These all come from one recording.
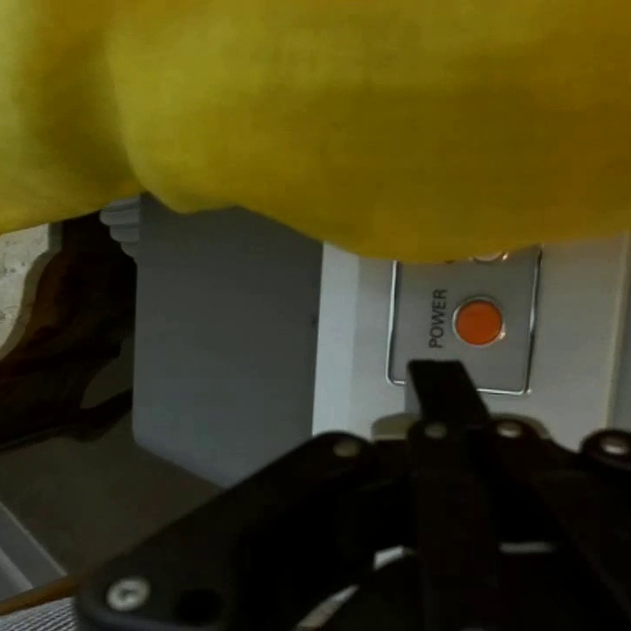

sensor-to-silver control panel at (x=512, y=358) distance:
22cm
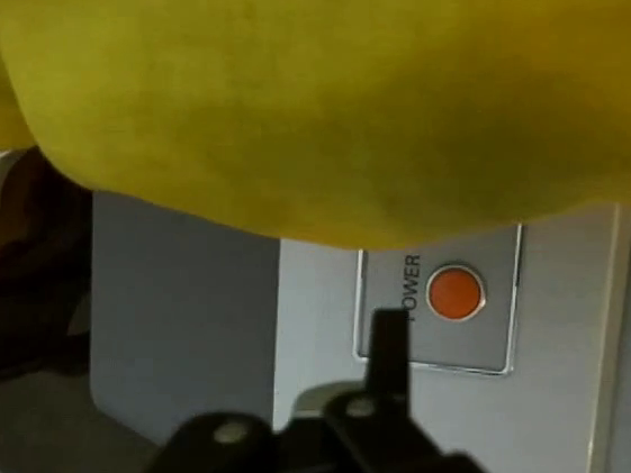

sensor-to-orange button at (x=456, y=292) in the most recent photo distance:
24cm
